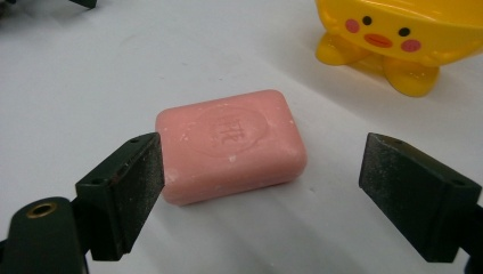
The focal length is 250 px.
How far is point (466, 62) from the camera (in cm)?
19.1
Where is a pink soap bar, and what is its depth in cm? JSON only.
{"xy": [234, 148], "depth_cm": 12.5}
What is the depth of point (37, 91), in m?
0.198
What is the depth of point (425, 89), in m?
0.170
